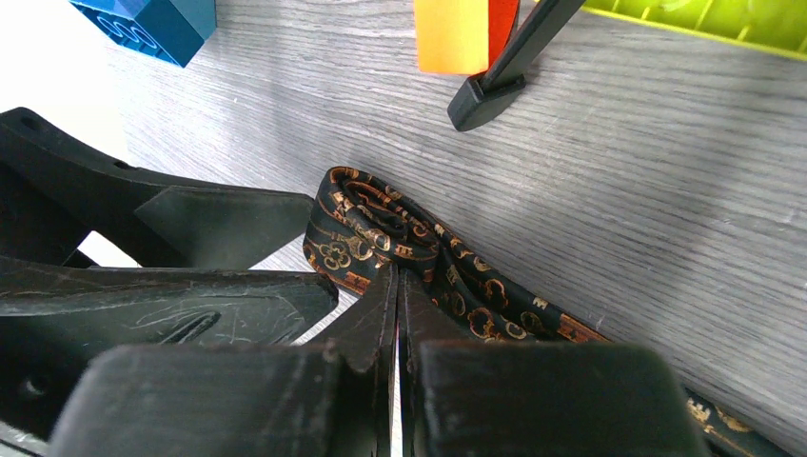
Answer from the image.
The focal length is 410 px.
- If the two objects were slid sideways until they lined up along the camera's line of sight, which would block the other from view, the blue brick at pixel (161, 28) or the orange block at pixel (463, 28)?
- the orange block
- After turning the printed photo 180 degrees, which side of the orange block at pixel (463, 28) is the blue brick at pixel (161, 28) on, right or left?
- right
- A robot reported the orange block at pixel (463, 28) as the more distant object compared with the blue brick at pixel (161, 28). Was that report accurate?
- no
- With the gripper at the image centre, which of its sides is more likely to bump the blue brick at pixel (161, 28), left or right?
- left
